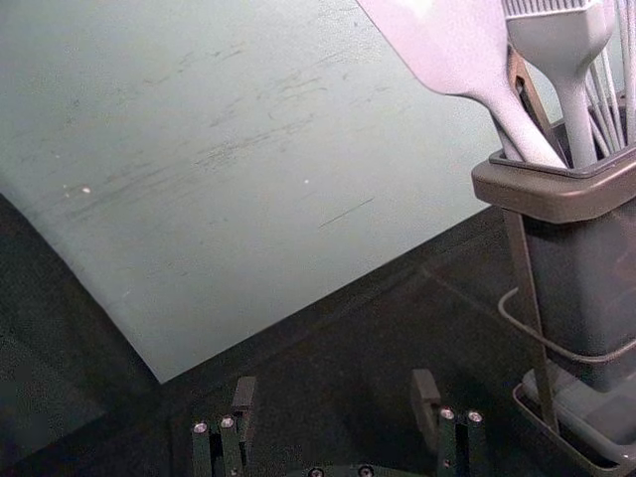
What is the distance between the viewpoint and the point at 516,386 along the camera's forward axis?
258 millimetres

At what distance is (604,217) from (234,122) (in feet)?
1.853

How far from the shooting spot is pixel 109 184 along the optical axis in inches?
23.33

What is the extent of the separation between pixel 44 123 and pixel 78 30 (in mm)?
136

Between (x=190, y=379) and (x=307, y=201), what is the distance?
0.391 m

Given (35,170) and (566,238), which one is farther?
(35,170)

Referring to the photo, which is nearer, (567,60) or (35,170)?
(567,60)

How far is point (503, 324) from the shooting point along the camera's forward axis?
0.312 m

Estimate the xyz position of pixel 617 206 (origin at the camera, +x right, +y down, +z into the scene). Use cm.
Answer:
(10.5, -0.9, 13.6)

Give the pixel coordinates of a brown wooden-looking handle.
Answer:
(535, 96)

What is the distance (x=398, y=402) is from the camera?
0.282 meters

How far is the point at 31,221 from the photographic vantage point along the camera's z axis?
572mm

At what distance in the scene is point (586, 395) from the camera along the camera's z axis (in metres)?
0.213

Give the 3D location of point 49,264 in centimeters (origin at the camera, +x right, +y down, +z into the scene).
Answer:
(-38.3, 4.6, 54.9)

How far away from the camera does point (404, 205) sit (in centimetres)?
78.0

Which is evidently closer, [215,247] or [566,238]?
[566,238]

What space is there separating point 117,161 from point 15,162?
13.1cm

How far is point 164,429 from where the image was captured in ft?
1.124
